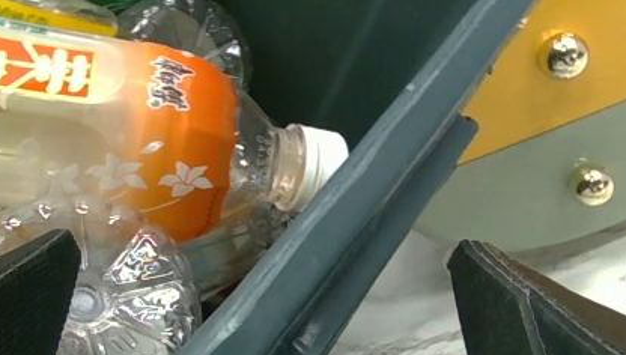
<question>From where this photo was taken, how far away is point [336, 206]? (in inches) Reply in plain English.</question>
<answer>The range from the camera to point [336, 206] is 5.9 in.</answer>
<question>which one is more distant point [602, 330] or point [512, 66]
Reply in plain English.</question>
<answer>Checking point [602, 330] against point [512, 66], the farther from the camera turns out to be point [512, 66].</answer>
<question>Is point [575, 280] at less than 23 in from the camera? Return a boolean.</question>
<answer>true</answer>
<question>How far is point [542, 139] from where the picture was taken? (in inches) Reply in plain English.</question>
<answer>The estimated depth of point [542, 139] from the camera is 13.6 in.</answer>
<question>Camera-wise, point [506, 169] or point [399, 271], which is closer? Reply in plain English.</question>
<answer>Out of point [506, 169] and point [399, 271], closest to the camera is point [506, 169].</answer>
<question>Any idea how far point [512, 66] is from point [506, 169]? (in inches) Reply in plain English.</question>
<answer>A straight line from point [512, 66] to point [506, 169] would be 2.4 in long.</answer>
